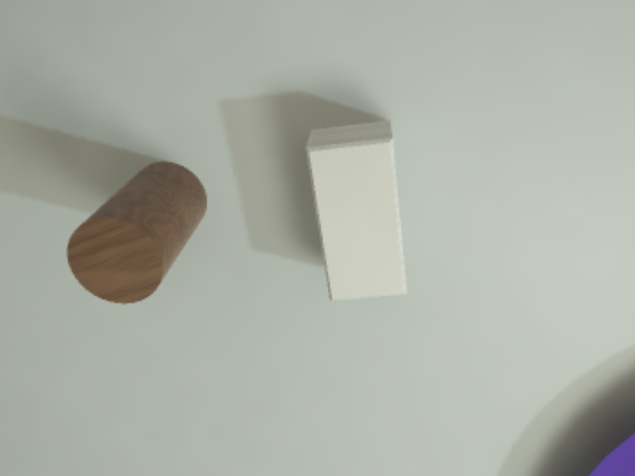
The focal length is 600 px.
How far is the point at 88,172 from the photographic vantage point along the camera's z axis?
251mm

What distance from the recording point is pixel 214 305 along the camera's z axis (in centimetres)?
27.2

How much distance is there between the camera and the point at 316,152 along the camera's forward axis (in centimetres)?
21.1

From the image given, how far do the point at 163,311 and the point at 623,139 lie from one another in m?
0.21

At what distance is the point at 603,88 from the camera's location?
0.727 ft

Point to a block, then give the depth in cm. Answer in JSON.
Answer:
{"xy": [357, 209], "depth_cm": 21.8}

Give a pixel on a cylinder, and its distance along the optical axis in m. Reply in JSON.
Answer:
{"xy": [138, 234], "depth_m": 0.194}

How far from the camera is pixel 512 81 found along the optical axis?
0.22 metres

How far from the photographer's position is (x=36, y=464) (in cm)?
32.0

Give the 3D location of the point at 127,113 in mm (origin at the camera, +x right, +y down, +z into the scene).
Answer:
(-73, -48, 240)

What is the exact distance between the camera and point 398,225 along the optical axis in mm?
220

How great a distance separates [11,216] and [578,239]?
238 millimetres

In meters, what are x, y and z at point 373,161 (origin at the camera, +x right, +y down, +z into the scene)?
(0.020, -0.026, 0.211)

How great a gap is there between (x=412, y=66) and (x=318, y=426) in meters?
0.18

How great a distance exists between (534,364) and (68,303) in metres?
0.21

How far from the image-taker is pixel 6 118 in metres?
0.24
